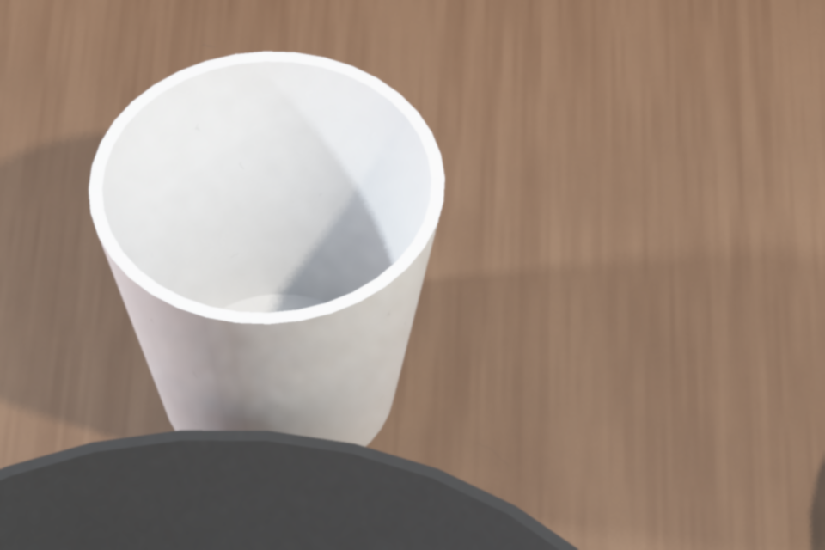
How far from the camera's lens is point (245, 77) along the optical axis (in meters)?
0.877

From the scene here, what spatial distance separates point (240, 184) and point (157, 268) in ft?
0.098

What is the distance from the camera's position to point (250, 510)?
2.795 ft

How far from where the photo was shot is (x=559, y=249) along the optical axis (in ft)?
3.082

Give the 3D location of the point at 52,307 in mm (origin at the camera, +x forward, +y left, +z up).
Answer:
(928, 93, -8)

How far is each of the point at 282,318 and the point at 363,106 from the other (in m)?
0.074

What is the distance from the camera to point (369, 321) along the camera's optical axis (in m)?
0.840

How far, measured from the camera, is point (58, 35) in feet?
3.242

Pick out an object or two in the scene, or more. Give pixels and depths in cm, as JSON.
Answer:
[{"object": "cup", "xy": [271, 234], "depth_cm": 91.2}]

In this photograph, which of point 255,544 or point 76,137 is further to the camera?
point 76,137

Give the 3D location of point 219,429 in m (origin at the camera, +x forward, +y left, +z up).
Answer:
(0.876, 0.047, -0.038)

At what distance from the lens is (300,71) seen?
876mm

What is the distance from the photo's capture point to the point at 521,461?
2.942 ft

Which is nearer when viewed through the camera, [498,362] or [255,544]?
[255,544]

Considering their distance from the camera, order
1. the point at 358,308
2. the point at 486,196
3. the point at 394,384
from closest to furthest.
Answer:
the point at 358,308 → the point at 394,384 → the point at 486,196

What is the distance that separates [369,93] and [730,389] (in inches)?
4.86

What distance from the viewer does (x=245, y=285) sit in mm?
921

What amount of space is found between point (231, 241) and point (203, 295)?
1.6 centimetres
